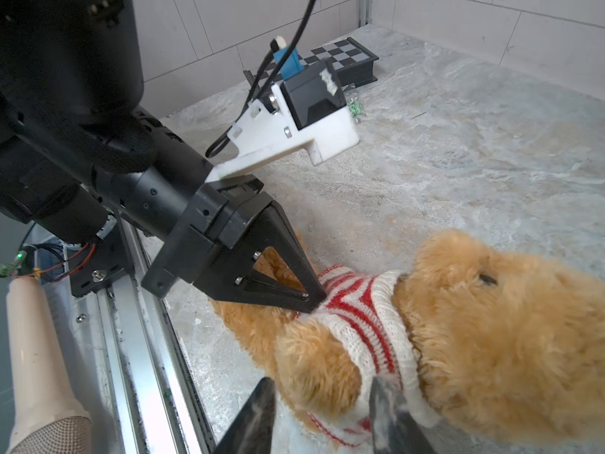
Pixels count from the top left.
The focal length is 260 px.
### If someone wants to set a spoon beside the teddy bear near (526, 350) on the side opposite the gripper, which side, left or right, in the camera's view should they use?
right

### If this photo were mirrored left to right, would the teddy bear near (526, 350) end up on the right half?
no

